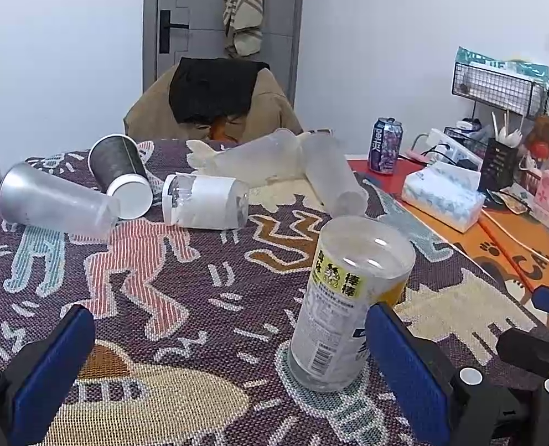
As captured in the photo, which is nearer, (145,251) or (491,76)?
(145,251)

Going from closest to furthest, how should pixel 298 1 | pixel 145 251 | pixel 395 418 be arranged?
pixel 395 418 < pixel 145 251 < pixel 298 1

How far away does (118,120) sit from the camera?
5.364 feet

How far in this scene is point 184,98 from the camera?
1058 mm

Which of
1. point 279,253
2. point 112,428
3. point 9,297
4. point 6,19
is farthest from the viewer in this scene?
point 6,19

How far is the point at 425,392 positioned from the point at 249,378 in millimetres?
205

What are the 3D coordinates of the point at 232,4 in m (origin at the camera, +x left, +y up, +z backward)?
(0.186, 1.126, -1.491)

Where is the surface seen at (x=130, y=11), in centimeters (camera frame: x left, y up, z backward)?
(70.0, 107.8, -137.3)

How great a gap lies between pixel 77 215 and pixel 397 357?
385 millimetres

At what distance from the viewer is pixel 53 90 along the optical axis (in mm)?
1391

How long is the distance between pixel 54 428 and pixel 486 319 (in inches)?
17.17

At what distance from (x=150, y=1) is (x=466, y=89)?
1.507m

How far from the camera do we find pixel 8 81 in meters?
1.237

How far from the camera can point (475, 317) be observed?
1.101 ft

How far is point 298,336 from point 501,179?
0.746 meters

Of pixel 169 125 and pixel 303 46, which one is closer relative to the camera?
pixel 169 125

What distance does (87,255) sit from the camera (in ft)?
1.168

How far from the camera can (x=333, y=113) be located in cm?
168.4

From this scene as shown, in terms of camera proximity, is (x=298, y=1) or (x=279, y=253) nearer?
(x=279, y=253)

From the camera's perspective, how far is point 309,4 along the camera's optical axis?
1.645m

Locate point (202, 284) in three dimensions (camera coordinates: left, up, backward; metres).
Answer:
(0.075, -0.065, -0.347)

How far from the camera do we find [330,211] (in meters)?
0.477

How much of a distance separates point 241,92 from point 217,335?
91.7 cm
